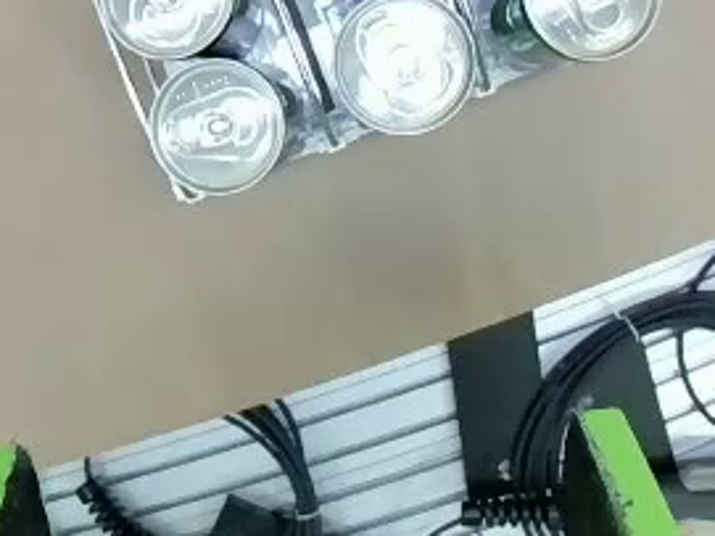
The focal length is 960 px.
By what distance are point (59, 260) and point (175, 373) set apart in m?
0.092

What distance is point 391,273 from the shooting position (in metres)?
0.524

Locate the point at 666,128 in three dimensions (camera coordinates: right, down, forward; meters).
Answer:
(0.172, -0.074, 0.509)

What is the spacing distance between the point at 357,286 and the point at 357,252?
0.019 m

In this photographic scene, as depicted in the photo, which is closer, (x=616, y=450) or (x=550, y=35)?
(x=616, y=450)

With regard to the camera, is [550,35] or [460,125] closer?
[550,35]

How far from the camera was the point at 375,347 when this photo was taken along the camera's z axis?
20.94 inches

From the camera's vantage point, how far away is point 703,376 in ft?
1.849

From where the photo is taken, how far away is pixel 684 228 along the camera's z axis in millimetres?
521

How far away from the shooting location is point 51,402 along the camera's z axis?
0.538 metres

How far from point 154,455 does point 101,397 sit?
0.179 feet

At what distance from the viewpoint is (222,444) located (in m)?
0.564

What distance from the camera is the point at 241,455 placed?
572mm

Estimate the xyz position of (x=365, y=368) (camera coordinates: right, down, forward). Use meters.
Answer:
(0.005, 0.056, 0.535)

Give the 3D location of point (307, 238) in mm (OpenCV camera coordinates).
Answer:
(-27, -16, 519)

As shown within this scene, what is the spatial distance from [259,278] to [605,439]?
40.2 cm

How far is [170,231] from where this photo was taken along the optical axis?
0.518 meters

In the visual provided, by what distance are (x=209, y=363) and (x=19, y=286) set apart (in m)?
0.118

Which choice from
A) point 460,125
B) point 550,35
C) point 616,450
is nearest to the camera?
point 616,450

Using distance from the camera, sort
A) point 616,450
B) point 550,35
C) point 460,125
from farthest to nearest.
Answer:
point 460,125 > point 550,35 > point 616,450

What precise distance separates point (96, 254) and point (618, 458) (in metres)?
0.433

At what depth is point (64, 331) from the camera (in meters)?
0.529
